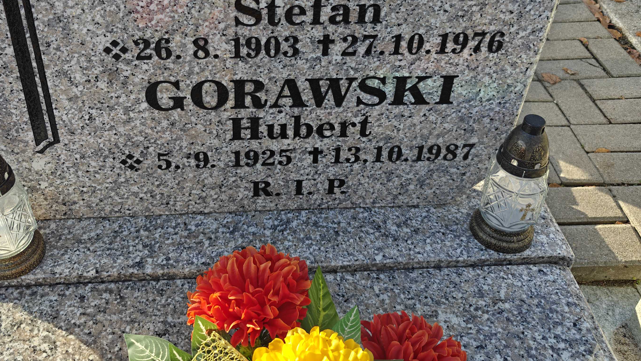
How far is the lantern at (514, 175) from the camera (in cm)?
93.1
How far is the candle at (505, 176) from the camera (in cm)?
93.1
